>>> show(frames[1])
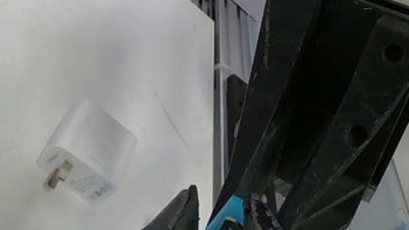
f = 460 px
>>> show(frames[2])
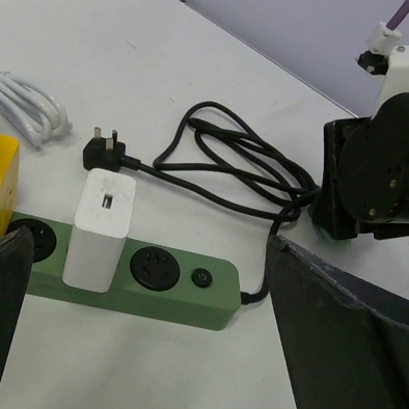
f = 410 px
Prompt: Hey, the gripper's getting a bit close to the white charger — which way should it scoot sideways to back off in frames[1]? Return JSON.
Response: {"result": "right"}

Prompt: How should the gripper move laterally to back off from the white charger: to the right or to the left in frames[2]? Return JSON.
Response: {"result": "right"}

